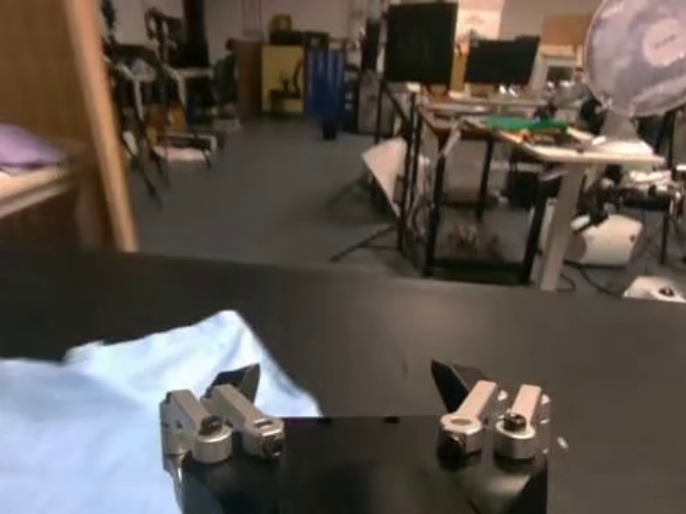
The point at (570, 288) — depth? Round it.
Answer:
2.3 m
From the camera, how far is the point at (266, 90)? Round it.
Answer:
6.7 m
Report the depth value at the point at (305, 317). Round it.
Answer:
0.5 m
Find which of the point at (57, 415) and the point at (403, 247) lies farther from the camera.
Answer:
the point at (403, 247)
How far away from the viewer does the point at (271, 30) sit? Round it.
Answer:
6.4 m
From this vantage point, how far off is the point at (278, 88)? Round it.
Answer:
6.7 m
Length of the straight line joining the point at (266, 90) and the point at (57, 415)? Round it.
Answer:
7.0 m
